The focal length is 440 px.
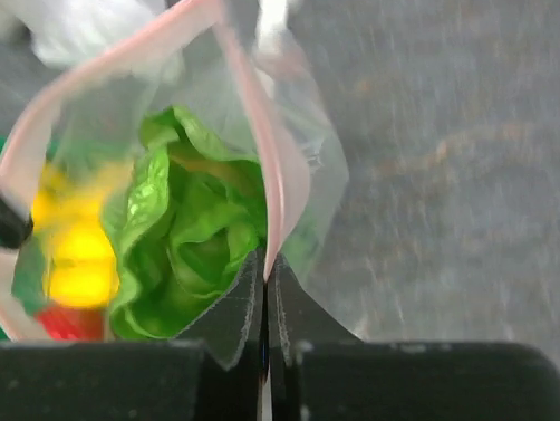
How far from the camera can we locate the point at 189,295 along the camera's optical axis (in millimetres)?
192

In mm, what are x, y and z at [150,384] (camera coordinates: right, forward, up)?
(-10, 33, -13)

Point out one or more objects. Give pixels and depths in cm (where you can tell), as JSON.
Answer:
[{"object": "lettuce", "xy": [183, 231], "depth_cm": 19.0}, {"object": "zipper", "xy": [281, 182]}]

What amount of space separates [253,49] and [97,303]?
1.079 feet

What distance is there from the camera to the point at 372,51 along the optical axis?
0.497 meters

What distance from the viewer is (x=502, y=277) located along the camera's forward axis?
0.425m

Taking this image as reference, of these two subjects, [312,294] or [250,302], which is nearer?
[250,302]

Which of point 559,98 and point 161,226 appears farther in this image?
point 559,98

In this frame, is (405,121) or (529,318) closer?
(529,318)

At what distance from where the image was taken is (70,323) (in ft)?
1.219

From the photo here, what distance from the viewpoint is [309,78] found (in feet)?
1.617

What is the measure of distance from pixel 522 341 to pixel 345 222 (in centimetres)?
19.8

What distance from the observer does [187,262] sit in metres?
0.190

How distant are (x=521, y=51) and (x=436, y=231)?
0.230 metres

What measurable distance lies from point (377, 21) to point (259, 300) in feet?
1.595

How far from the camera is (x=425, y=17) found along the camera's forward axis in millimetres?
502

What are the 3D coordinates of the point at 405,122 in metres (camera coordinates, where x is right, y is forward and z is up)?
(0.136, 0.472, 0.096)

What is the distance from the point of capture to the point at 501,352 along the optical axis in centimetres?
3.5
